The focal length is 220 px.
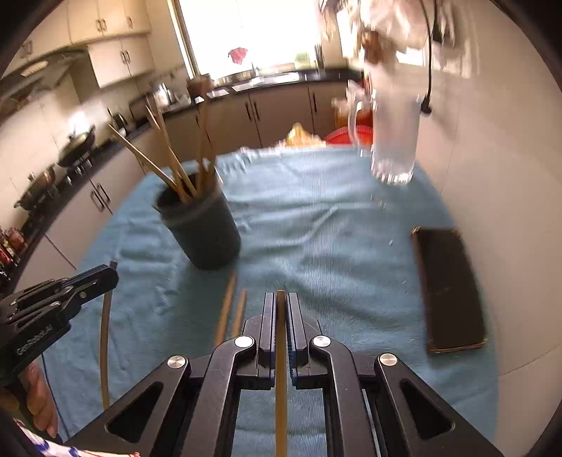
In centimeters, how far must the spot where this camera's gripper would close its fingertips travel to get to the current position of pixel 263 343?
5.1

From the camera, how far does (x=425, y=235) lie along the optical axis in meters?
0.230

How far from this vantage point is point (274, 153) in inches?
17.89

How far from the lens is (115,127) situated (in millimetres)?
1228

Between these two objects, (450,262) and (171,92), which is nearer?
(450,262)

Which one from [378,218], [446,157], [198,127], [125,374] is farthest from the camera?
[198,127]

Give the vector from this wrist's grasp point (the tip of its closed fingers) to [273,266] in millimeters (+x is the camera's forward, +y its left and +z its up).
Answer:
(123, 6, 9)

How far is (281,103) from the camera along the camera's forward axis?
1133 millimetres

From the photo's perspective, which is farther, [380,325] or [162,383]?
[380,325]

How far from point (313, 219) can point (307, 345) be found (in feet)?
0.750

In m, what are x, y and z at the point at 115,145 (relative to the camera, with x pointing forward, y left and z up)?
(1.027, 1.083, 0.655)

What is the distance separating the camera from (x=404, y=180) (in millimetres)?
316

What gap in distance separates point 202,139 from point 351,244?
212mm

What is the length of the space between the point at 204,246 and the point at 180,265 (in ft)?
0.239

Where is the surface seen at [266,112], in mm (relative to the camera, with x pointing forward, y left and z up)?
(1190, 71, 826)

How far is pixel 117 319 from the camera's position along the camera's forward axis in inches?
9.02

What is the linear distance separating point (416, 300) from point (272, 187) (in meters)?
0.281

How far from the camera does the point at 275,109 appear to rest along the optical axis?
1167 millimetres

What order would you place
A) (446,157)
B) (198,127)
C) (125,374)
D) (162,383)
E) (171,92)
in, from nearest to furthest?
(162,383), (125,374), (446,157), (198,127), (171,92)

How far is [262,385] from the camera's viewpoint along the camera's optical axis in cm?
6.6

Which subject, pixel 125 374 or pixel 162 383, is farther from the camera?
pixel 125 374

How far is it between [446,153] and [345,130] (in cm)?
47.5

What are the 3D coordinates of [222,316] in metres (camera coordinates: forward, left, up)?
(0.216, 0.058, -0.079)

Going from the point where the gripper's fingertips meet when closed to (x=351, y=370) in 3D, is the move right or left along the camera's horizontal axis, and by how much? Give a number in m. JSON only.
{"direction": "right", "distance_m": 0.024}

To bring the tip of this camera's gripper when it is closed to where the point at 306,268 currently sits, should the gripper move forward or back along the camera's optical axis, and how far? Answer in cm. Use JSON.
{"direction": "forward", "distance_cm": 11.3}

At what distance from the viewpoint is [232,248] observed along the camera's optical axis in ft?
0.854

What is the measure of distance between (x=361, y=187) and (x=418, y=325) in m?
0.232
